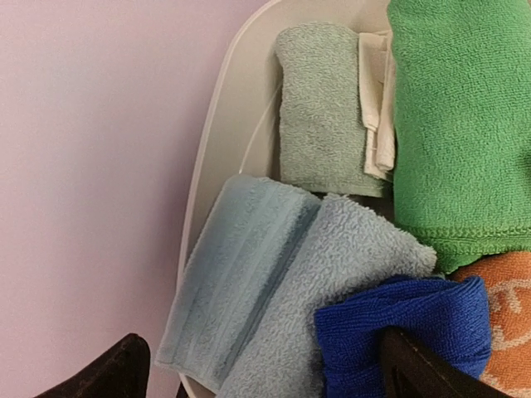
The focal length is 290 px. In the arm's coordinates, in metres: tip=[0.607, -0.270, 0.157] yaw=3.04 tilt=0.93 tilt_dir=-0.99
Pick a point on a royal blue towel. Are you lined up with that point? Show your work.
Royal blue towel: pixel (445, 313)
Spot straight below the gripper: (310, 334)
Error right in the image ≈ 0.058 m
Error up in the image ≈ 0.011 m
Image right, in the arm's axes = (cos(yaw), sin(yaw)) = (cos(3.04), sin(3.04)) = (-0.995, 0.101)
Image up, in the arm's axes = (-sin(yaw), cos(yaw)) = (-0.101, -0.995)
Move = error right × image right + error up × image up = 0.058 × (-0.995, 0.101) + 0.011 × (-0.101, -0.995) = (-0.059, -0.005) m
Goal = tip + move = (0.607, -0.270) + (-0.059, -0.005) = (0.548, -0.275) m
Length of the move = √((-0.059)² + (-0.005)²) = 0.059 m
Lined up (within 0.02 m)? 0.059 ≥ 0.02, so no
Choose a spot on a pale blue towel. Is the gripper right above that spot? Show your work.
Pale blue towel: pixel (260, 217)
Spot straight below the gripper: (310, 334)
Error right in the image ≈ -0.040 m
Error up in the image ≈ 0.061 m
Image right, in the arm's axes = (cos(yaw), sin(yaw)) = (cos(3.04), sin(3.04)) = (-0.995, 0.101)
Image up, in the arm's axes = (-sin(yaw), cos(yaw)) = (-0.101, -0.995)
Move = error right × image right + error up × image up = -0.040 × (-0.995, 0.101) + 0.061 × (-0.101, -0.995) = (0.034, -0.065) m
Goal = tip + move = (0.607, -0.270) + (0.034, -0.065) = (0.641, -0.335) m
Length of the move = √(0.034² + (-0.065)²) = 0.073 m
Lined up (within 0.02 m)? 0.073 ≥ 0.02, so no
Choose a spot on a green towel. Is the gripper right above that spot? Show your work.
Green towel: pixel (461, 51)
Spot straight below the gripper: (310, 334)
Error right in the image ≈ 0.088 m
Error up in the image ≈ 0.119 m
Image right, in the arm's axes = (cos(yaw), sin(yaw)) = (cos(3.04), sin(3.04)) = (-0.995, 0.101)
Image up, in the arm's axes = (-sin(yaw), cos(yaw)) = (-0.101, -0.995)
Move = error right × image right + error up × image up = 0.088 × (-0.995, 0.101) + 0.119 × (-0.101, -0.995) = (-0.100, -0.110) m
Goal = tip + move = (0.607, -0.270) + (-0.100, -0.110) = (0.507, -0.380) m
Length of the move = √((-0.100)² + (-0.110)²) = 0.149 m
Lined up (within 0.02 m)? 0.149 ≥ 0.02, so no
